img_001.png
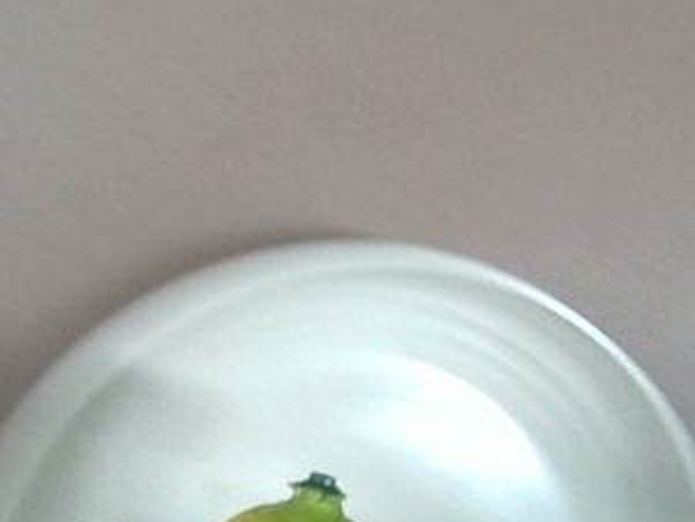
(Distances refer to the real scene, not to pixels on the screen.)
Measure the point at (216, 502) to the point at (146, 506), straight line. approx. 1.7 cm
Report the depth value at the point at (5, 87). approx. 22.5 cm
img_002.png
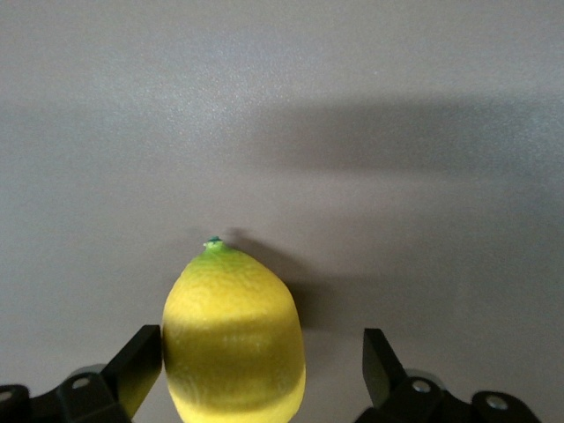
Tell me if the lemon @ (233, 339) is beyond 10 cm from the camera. yes
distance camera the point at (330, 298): approx. 17.9 cm
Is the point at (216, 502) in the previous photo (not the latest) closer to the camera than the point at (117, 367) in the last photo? no
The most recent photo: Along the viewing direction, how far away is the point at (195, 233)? approx. 17.7 cm
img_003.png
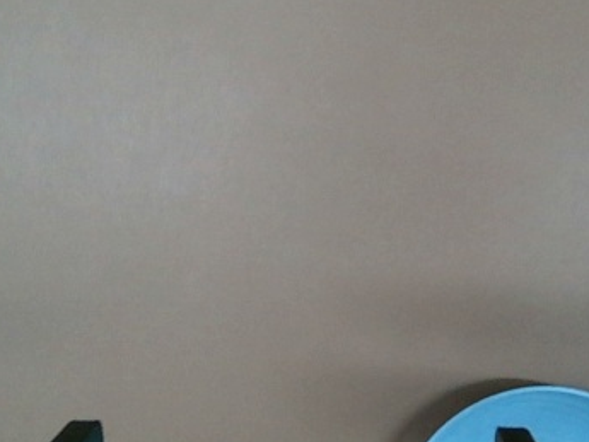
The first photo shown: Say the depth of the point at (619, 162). approx. 25.5 cm
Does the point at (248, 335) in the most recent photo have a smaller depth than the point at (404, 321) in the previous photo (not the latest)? no
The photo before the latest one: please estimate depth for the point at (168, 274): approx. 18.5 cm
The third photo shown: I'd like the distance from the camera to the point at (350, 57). approx. 44.7 cm
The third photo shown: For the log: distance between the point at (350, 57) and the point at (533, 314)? approx. 21.7 cm
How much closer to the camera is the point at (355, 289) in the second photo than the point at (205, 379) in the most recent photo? 28.1 cm
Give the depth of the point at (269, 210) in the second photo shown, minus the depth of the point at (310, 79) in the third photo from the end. -6.9 cm
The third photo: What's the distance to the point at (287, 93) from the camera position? approx. 44.9 cm
